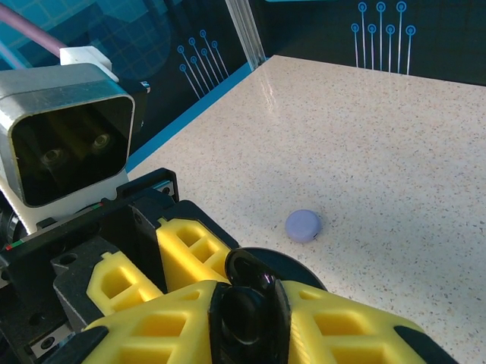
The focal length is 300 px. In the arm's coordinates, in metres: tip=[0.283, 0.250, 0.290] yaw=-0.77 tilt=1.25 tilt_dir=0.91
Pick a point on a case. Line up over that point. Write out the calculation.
Case: pixel (292, 267)
Going straight down, the gripper lands at: (248, 295)
Error right in the image: about 0.014 m
Error up in the image: about 0.012 m
Image right, in the arm's axes = (cos(yaw), sin(yaw)) = (cos(-0.77), sin(-0.77)) = (0.718, -0.696)
Image up, in the arm's axes = (-sin(yaw), cos(yaw)) = (0.696, 0.718)
Move = error right * image right + error up * image up = 0.014 * (0.718, -0.696) + 0.012 * (0.696, 0.718) = (0.018, -0.001) m
New position = tip + move = (0.283, 0.250) + (0.018, -0.001) = (0.301, 0.249) m
Distance to move = sqrt(0.018^2 + (-0.001)^2) = 0.018 m
Already lined up (within 0.02 m)? 0.018 < 0.02, so yes
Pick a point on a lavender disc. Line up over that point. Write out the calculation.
Lavender disc: pixel (303, 226)
Going straight down, the gripper lands at: (248, 295)
Error right in the image: about -0.005 m (measured in the arm's xy plane; from this camera angle, the point appears right of the landing spot)
Error up in the image: about 0.205 m
Image right, in the arm's axes = (cos(yaw), sin(yaw)) = (cos(-0.77), sin(-0.77)) = (0.718, -0.696)
Image up, in the arm's axes = (-sin(yaw), cos(yaw)) = (0.696, 0.718)
Move = error right * image right + error up * image up = -0.005 * (0.718, -0.696) + 0.205 * (0.696, 0.718) = (0.139, 0.151) m
New position = tip + move = (0.283, 0.250) + (0.139, 0.151) = (0.422, 0.401) m
Distance to move = sqrt(0.139^2 + 0.151^2) = 0.205 m
Already lined up (within 0.02 m)? 0.205 >= 0.02, so no
